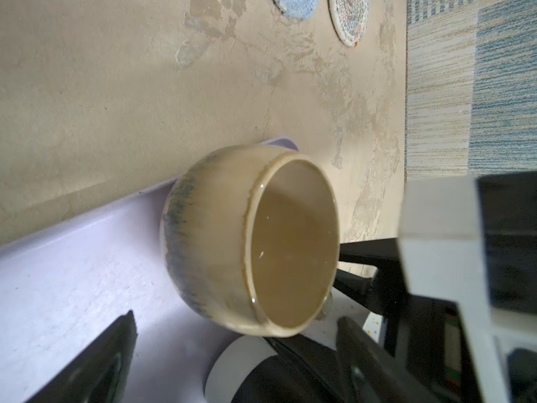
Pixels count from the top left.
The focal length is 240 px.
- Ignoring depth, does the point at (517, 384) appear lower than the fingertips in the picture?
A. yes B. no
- A
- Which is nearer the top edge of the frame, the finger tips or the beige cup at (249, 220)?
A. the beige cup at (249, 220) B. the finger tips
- A
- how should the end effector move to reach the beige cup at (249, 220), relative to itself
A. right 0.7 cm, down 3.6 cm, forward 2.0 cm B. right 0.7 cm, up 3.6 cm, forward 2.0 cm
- B
